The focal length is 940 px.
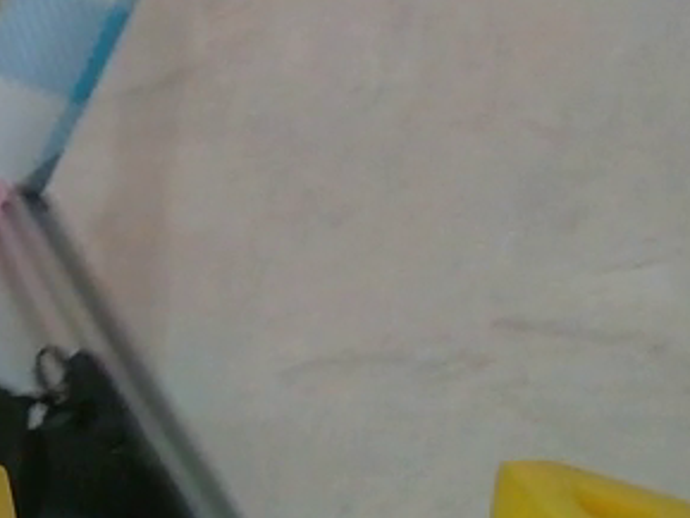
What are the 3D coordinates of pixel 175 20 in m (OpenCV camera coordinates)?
(-0.120, -0.169, 0.646)

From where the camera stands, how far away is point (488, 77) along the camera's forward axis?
43.9 cm

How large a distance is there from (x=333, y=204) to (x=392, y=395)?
107 millimetres

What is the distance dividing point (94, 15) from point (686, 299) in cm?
54.4

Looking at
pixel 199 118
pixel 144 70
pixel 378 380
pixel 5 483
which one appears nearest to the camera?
pixel 5 483

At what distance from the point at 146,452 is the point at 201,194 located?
15.8 centimetres

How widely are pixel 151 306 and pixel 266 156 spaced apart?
0.425 ft

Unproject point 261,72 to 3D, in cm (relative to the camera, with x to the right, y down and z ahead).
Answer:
(-5.1, -11.3, 56.2)

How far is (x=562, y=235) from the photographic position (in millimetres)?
397

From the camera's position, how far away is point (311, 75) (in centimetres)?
52.8

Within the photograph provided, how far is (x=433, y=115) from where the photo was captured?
1.500 feet

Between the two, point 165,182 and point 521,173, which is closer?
point 521,173

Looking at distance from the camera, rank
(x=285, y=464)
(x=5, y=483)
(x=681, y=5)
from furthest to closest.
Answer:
1. (x=285, y=464)
2. (x=681, y=5)
3. (x=5, y=483)

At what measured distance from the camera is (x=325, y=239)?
1.621ft

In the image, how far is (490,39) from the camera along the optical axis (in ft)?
1.450

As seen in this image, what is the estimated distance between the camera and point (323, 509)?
46.0 centimetres

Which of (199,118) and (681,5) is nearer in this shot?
(681,5)

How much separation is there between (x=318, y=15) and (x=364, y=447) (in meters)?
0.243

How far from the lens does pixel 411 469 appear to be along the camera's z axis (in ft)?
1.405

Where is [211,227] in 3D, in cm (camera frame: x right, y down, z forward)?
(-8.2, -1.9, 56.7)

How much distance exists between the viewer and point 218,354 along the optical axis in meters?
0.537

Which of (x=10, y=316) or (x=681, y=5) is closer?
(x=681, y=5)

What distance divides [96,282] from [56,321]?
0.053 m
